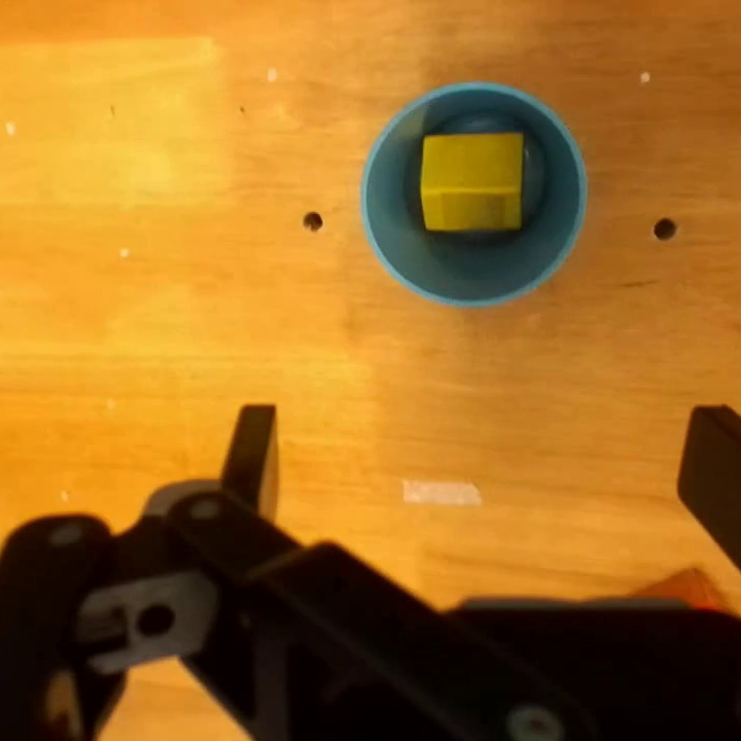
(1) Say which is nearer to the lens: the yellow block located at column 472, row 162 or the pale strip located at column 442, row 493.
Solution: the yellow block
(2) How wide does the hand have to open to take the yellow block located at column 472, row 162?
Solution: 4.3cm
(3) Not the pixel distance, the real one: how far is the pale strip located at column 442, row 493 from the yellow block located at column 472, row 162?
Solution: 18.2cm
